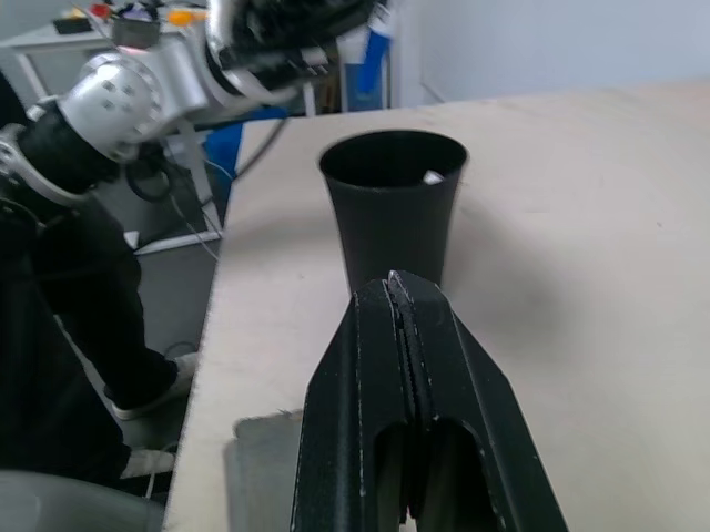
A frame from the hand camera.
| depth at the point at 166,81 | 29.9 cm. |
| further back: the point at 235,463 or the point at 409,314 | The point at 235,463. |
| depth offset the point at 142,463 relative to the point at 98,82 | 65.5 cm. |
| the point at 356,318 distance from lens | 7.4 cm. |
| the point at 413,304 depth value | 7.6 cm. |
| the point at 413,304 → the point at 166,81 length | 29.2 cm. |
